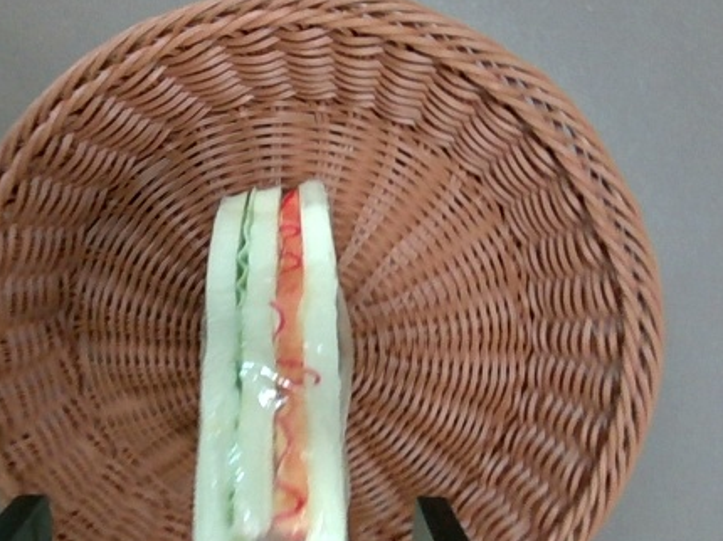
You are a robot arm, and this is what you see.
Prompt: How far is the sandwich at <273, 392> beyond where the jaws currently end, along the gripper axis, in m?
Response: 0.067 meters

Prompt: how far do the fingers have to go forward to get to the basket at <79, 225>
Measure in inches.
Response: 6.0 inches

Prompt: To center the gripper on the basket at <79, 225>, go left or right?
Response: left

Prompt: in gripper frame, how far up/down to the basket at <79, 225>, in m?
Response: 0.063 meters up

